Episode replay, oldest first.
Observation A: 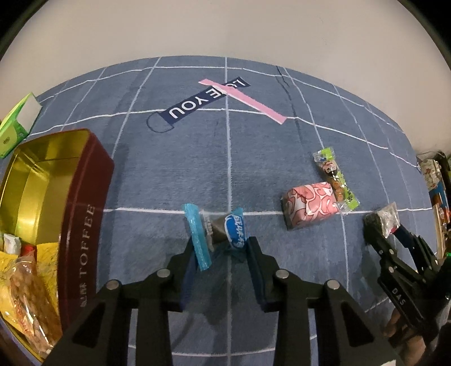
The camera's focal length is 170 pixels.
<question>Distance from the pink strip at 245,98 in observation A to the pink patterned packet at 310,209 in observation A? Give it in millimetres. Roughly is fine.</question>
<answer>164 millimeters</answer>
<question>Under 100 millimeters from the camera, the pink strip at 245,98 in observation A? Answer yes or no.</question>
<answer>no</answer>
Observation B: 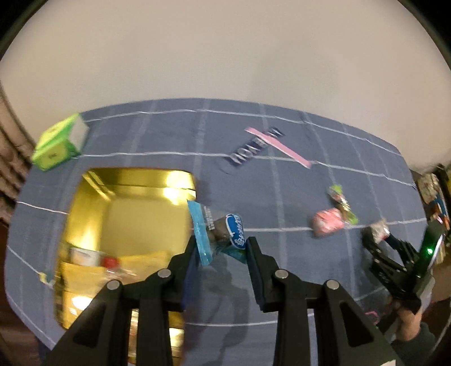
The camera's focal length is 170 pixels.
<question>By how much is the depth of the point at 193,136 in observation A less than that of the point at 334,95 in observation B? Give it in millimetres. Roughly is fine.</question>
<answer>140 millimeters</answer>
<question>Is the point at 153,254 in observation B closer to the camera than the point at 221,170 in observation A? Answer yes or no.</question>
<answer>no</answer>
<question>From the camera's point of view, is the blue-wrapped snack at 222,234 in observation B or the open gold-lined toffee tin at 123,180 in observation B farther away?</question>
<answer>the open gold-lined toffee tin</answer>
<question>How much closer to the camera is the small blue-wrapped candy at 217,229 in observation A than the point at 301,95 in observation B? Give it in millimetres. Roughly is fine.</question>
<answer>221 millimeters</answer>
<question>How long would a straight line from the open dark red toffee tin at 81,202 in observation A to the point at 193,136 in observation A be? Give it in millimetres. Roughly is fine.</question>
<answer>125 millimeters</answer>
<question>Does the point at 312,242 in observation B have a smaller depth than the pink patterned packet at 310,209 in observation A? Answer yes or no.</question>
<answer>no</answer>
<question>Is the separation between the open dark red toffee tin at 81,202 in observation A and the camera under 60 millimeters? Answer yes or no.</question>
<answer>no</answer>
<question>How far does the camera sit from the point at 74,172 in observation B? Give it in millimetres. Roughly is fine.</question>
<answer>247 millimeters</answer>
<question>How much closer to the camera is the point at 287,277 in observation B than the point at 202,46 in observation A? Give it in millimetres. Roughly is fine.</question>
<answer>160 millimeters</answer>
